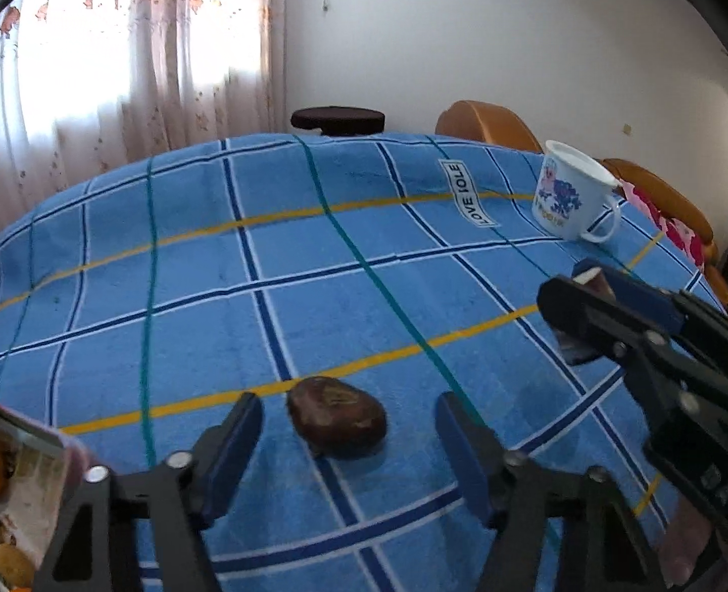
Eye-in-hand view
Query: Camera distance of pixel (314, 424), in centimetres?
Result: 11 cm.
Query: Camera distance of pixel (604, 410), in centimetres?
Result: 14 cm.
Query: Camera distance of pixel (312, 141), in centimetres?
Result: 28 cm.
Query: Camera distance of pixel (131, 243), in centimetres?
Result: 21 cm.
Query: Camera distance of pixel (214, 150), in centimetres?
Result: 25 cm.
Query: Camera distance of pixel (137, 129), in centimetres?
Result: 84 cm.
